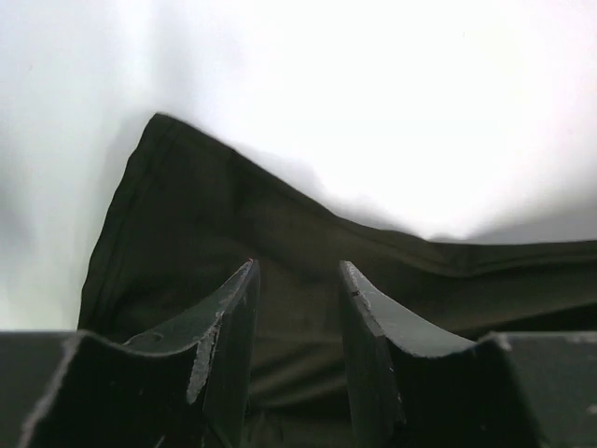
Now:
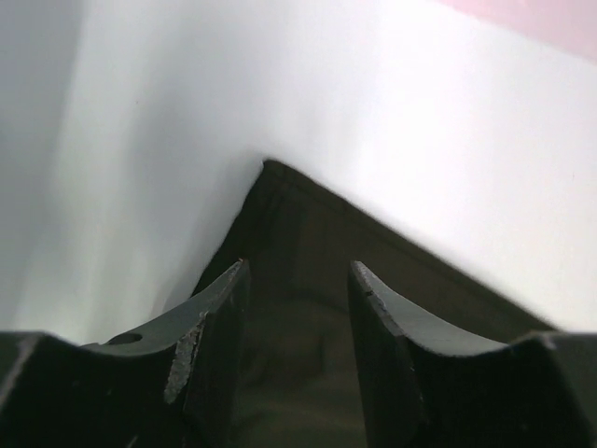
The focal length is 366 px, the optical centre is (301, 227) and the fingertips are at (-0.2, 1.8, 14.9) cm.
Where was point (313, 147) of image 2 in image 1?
[191, 92]
